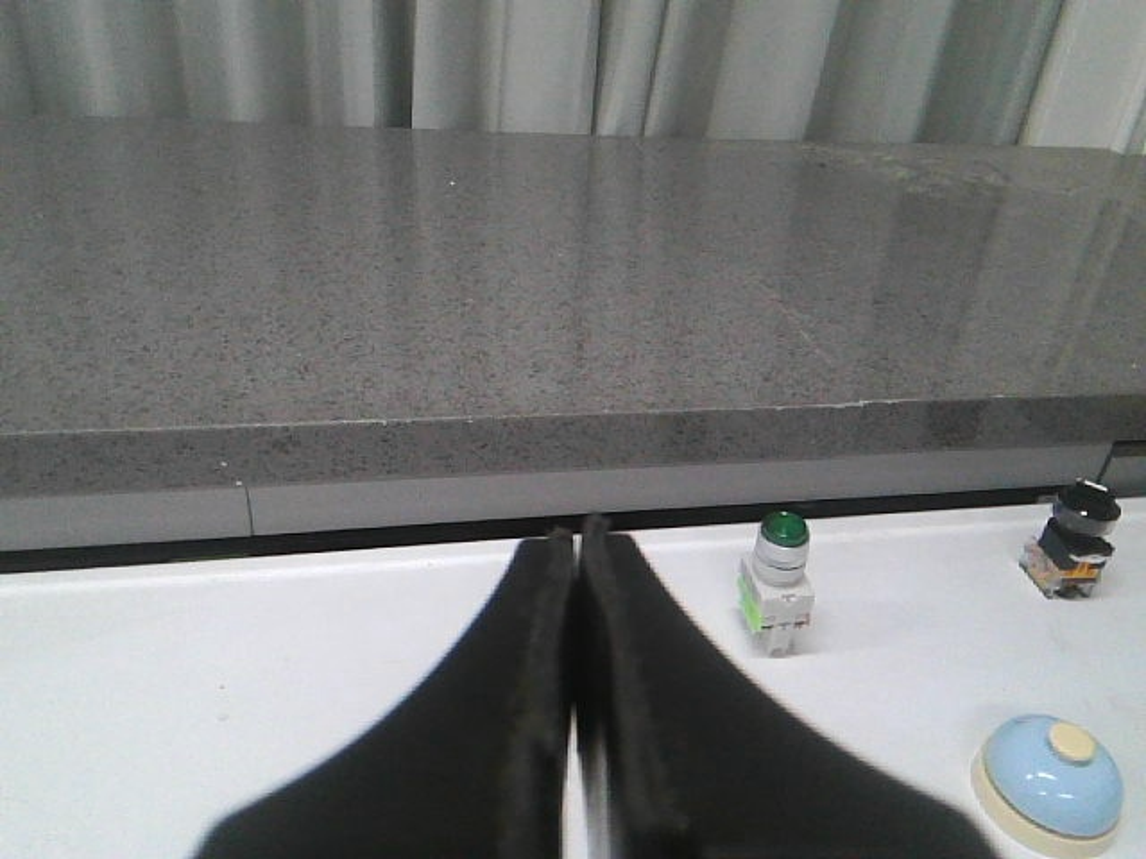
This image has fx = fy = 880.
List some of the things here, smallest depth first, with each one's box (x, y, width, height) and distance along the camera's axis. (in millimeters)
- light blue round object: [983, 714, 140, 124]; 391 mm
- small bottle with green cap: [738, 510, 77, 147]; 467 mm

